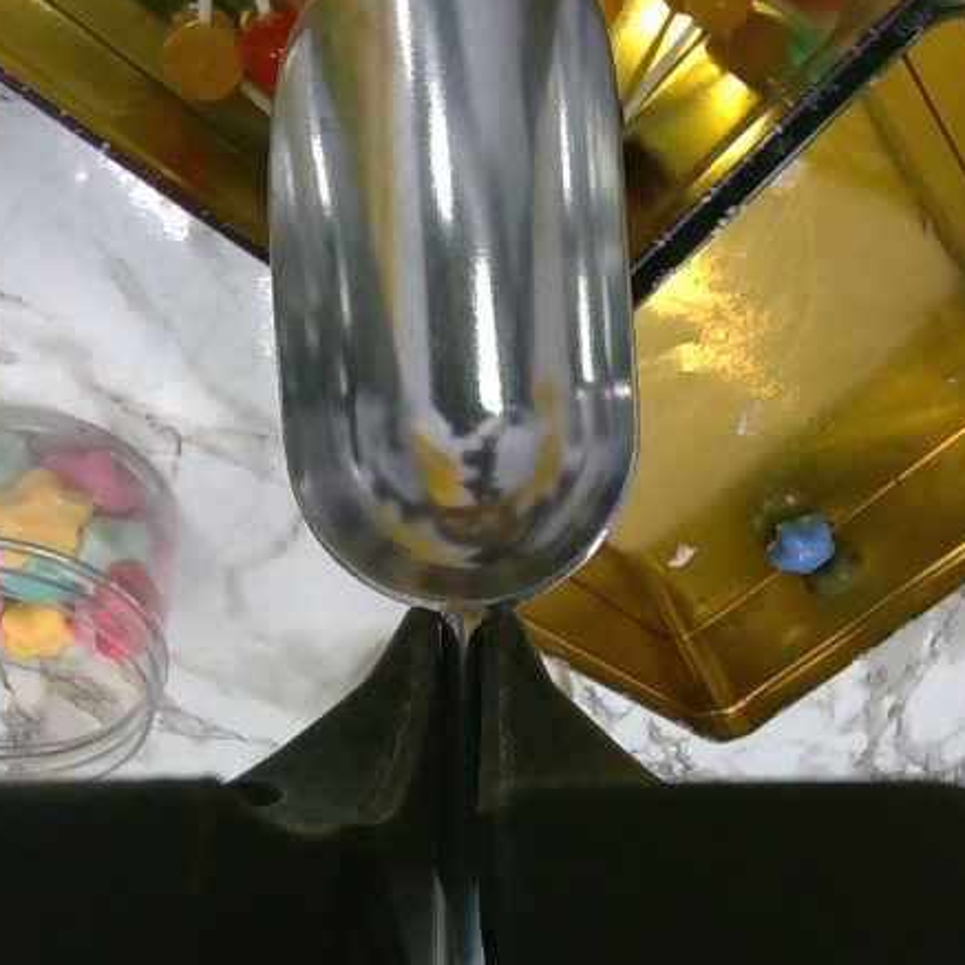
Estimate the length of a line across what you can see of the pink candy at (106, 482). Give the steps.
Actual size ≈ 2.1 cm
Edges: (66, 452), (133, 503)
Size in pixels = √((133 - 66)² + (503 - 452)²) = 84 px
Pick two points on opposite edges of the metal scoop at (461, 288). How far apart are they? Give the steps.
Actual size ≈ 5.0 cm
Edges: (274, 298), (627, 280)
Size in pixels = √((627 - 274)² + (298 - 280)²) = 353 px
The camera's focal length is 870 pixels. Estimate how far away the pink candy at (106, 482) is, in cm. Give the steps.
Distance = focal length × actual size / size in pixels = 870 × 2.1 / 84 = 21.8 cm
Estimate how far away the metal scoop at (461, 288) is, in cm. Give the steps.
Distance = focal length × actual size / size in pixels = 870 × 5.0 / 353 = 12.3 cm
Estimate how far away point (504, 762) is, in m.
0.080
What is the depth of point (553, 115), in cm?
11.0
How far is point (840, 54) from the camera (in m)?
0.156
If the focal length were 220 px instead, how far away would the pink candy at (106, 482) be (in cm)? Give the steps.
Distance = focal length × actual size / size in pixels = 220 × 2.1 / 84 = 5.5 cm
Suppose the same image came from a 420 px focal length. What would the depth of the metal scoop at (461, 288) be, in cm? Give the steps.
Distance = focal length × actual size / size in pixels = 420 × 5.0 / 353 = 5.9 cm
